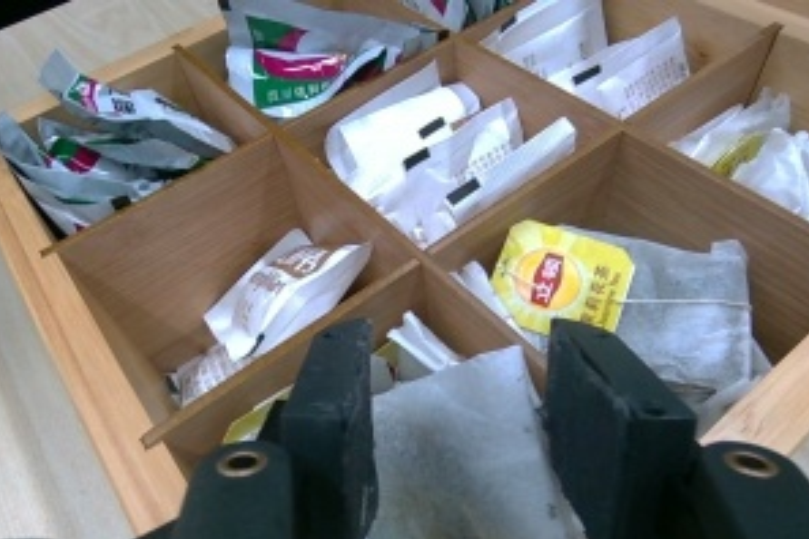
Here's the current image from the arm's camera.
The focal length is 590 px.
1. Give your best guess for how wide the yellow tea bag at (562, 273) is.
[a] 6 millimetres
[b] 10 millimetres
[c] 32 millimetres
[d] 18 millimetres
c
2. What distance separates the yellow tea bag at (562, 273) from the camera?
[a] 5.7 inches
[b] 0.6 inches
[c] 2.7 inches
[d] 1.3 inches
a
